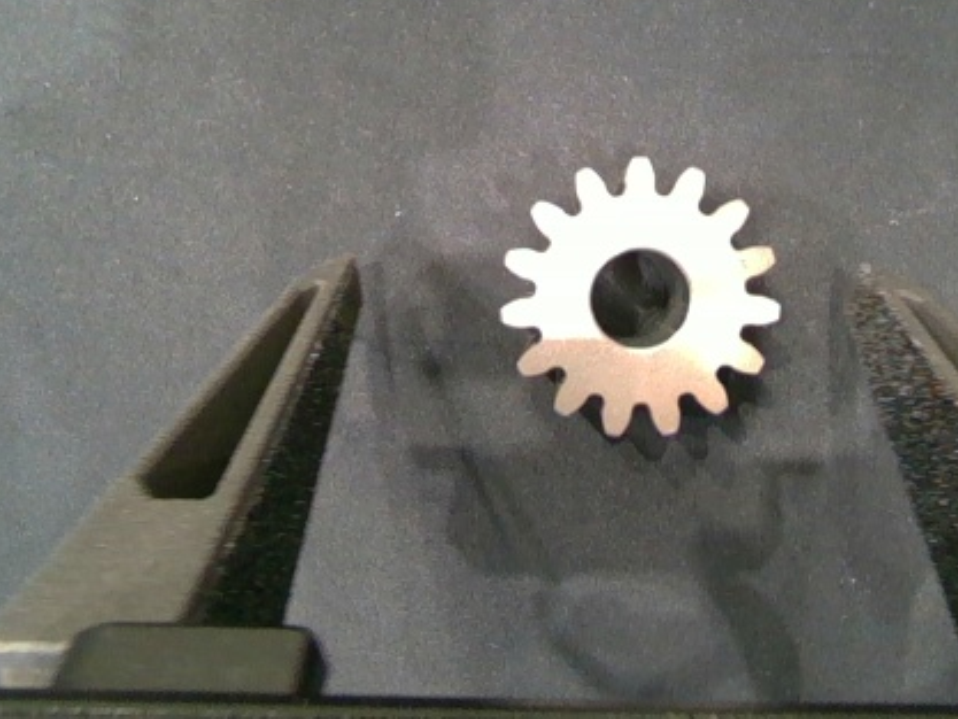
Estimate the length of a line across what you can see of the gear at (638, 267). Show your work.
Real size ≈ 3.8 cm
Edges: (634, 159), (644, 405)
Apparent size = √((644 − 634)² + (405 − 159)²) = 246 px
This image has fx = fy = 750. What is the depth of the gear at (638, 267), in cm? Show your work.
Depth = focal length × real size / apparent size = 750 × 3.8 / 246 = 11.6 cm
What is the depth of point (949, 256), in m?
0.138
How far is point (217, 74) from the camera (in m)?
0.135
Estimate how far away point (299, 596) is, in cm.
14.3
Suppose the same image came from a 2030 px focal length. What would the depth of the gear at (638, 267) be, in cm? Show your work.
Depth = focal length × real size / apparent size = 2030 × 3.8 / 246 = 31.4 cm
